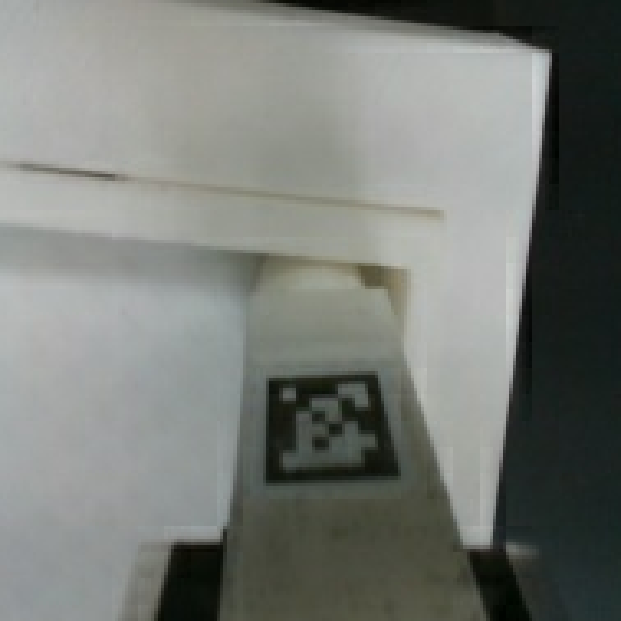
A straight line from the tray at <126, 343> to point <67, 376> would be 1.8 centimetres long.
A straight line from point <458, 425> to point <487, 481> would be 1.2 centimetres long.
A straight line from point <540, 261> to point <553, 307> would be 1.0 centimetres long.
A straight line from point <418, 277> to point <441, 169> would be 1.4 centimetres long.
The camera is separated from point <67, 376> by 14.6 centimetres.
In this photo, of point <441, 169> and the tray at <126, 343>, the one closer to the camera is point <441, 169>.
